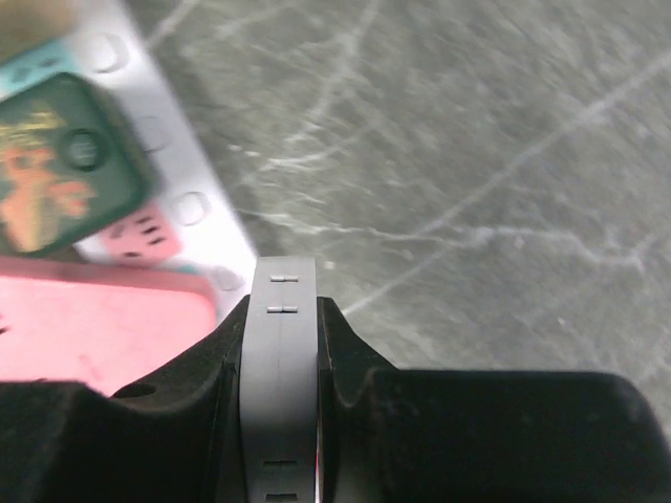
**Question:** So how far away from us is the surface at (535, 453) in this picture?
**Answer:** 1.2 inches

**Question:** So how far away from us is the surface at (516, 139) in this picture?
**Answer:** 12.3 inches

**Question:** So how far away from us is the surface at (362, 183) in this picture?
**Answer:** 11.4 inches

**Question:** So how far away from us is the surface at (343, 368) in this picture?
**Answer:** 3.4 inches

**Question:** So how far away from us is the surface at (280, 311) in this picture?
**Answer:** 4.3 inches

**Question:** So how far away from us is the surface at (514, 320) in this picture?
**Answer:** 13.5 inches

